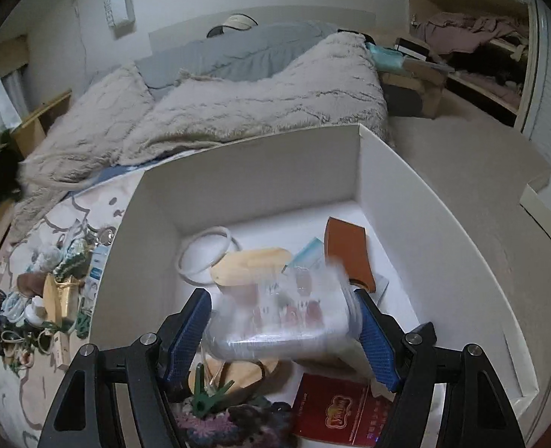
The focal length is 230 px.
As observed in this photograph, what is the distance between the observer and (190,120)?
1.465ft

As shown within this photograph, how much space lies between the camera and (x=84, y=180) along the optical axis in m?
0.508

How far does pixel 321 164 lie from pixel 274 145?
0.208 feet

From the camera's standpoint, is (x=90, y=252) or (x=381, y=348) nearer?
(x=381, y=348)

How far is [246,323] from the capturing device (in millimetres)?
107

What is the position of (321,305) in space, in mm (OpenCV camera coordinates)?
(22, 40, 108)

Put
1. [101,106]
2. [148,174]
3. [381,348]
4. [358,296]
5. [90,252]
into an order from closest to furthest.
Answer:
[381,348] → [358,296] → [148,174] → [90,252] → [101,106]

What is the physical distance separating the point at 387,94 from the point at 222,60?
1.820 ft

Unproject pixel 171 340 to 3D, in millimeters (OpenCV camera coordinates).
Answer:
(-37, 41, 69)

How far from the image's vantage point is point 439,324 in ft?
0.499

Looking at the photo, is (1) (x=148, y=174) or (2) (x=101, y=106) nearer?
(1) (x=148, y=174)

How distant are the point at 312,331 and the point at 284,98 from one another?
0.415 metres

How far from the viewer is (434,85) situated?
48.4 cm

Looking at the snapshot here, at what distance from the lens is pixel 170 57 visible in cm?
64.1

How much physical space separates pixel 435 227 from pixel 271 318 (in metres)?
0.142

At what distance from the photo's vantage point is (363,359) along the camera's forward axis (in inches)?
5.73

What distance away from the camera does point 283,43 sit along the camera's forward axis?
0.639 m
